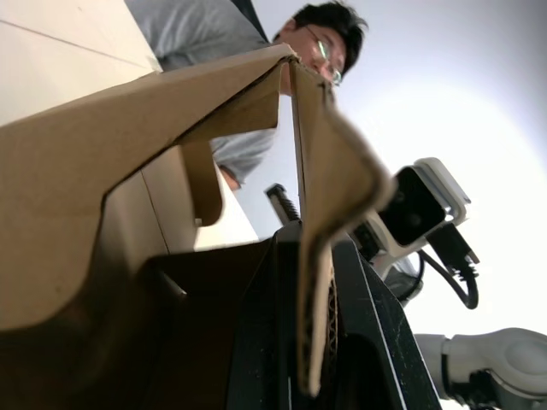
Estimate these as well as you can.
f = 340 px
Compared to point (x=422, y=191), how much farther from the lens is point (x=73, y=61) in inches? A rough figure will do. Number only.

4

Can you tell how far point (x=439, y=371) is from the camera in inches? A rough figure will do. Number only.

12

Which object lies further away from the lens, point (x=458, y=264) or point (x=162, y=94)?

point (x=458, y=264)

